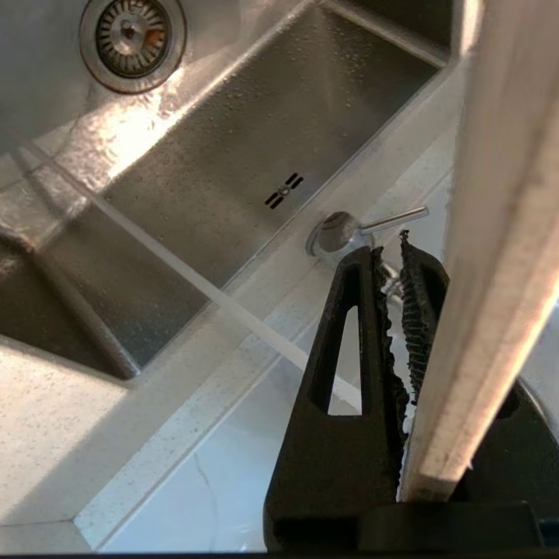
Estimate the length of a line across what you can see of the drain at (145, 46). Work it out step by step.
True span ≈ 10.8 cm
Opposite edges: (81, 46), (183, 46)
Span in the image = 183 - 81 = 102 px
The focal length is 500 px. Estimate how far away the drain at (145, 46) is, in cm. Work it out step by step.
Distance from the camera = focal length · true span / span in the image = 500 · 10.8 / 102 = 52.9 cm
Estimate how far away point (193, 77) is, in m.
0.577
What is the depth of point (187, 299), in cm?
52.3
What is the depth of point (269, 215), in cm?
54.7
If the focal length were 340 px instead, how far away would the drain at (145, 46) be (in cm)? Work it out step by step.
Distance from the camera = focal length · true span / span in the image = 340 · 10.8 / 102 = 36.0 cm
